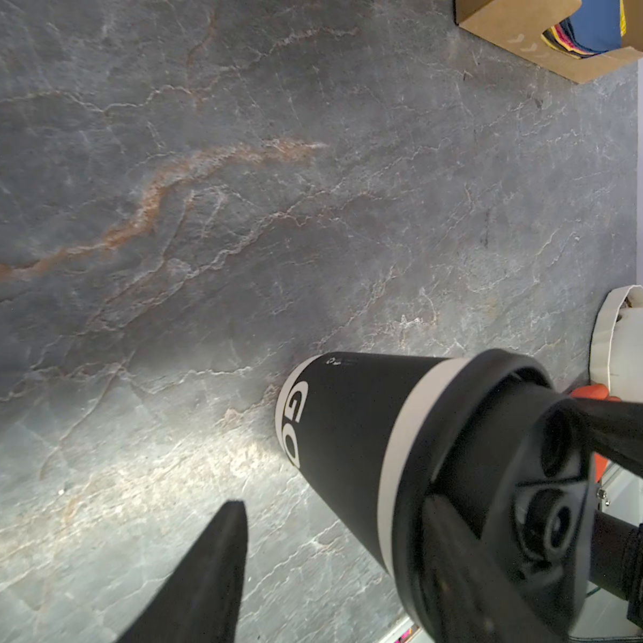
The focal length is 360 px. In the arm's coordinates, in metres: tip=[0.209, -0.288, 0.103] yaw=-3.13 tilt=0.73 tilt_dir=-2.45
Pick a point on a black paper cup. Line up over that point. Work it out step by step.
Black paper cup: pixel (348, 445)
Where the gripper would land: (207, 424)
Gap right in the image: about 0.025 m
Gap up in the image: about 0.009 m (measured parallel to the ground, though from here the point appears below the landing spot)
Image right, in the arm's axes = (cos(yaw), sin(yaw)) = (cos(-3.13), sin(-3.13)) = (-1.000, -0.012)
Image up, in the arm's axes = (-sin(yaw), cos(yaw)) = (0.012, -1.000)
Move = gap right * image right + gap up * image up = 0.025 * (-1.000, -0.012) + 0.009 * (0.012, -1.000) = (-0.025, -0.009) m
Target = tip + move = (0.209, -0.288) + (-0.025, -0.009) = (0.184, -0.297) m
Length of the move = sqrt((-0.025)^2 + (-0.009)^2) = 0.027 m
Lined up to begin with (within 0.02 m)? 0.027 >= 0.02, so no
